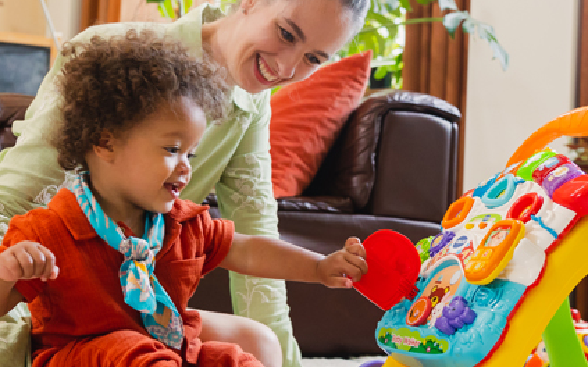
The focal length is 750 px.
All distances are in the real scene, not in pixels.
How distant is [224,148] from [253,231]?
16cm

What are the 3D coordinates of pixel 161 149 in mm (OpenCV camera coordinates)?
(-159, -41, 922)

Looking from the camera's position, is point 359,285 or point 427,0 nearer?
point 359,285

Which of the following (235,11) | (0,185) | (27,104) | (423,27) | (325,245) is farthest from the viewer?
(423,27)

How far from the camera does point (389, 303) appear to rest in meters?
0.99

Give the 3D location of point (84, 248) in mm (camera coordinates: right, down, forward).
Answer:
(-249, 77, 905)

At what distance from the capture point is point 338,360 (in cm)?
182

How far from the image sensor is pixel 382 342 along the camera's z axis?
966 mm

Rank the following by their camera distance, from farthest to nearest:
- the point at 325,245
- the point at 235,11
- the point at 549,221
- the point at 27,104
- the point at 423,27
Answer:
the point at 423,27, the point at 27,104, the point at 325,245, the point at 235,11, the point at 549,221

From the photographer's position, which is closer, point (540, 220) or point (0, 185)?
point (540, 220)

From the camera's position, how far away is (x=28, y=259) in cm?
76

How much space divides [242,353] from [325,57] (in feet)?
1.55

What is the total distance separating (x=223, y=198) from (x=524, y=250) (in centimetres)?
65

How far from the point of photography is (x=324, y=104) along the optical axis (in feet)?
6.85

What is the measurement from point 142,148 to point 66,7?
12.1 feet

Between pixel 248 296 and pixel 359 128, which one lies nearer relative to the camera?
pixel 248 296

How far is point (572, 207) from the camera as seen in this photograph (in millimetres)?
857

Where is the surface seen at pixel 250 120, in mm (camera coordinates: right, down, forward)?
(-74, -109, 1325)

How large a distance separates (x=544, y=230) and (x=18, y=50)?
3180 millimetres

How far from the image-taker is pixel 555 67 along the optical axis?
106 inches

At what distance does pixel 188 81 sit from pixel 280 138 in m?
1.09

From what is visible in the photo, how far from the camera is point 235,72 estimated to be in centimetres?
118

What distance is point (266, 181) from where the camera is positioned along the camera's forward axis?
4.50 feet
